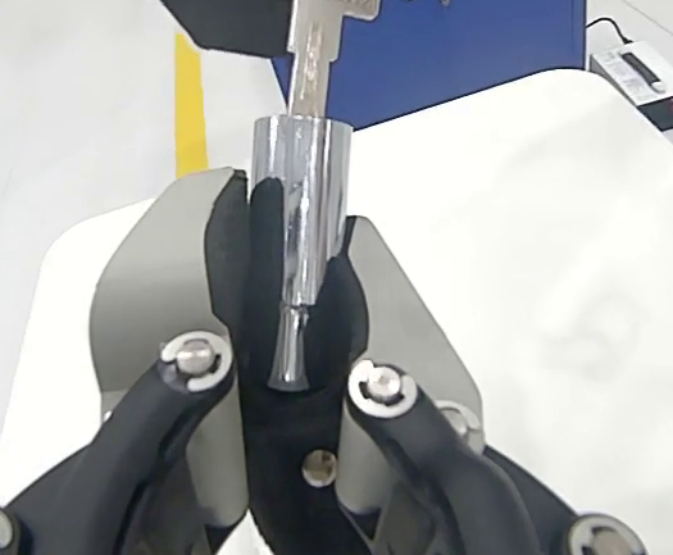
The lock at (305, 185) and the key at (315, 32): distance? 39 mm
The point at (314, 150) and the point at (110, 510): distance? 67 mm
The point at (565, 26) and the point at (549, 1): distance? 73 mm
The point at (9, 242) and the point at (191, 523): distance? 1911 mm
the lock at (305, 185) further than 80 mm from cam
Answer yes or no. Yes
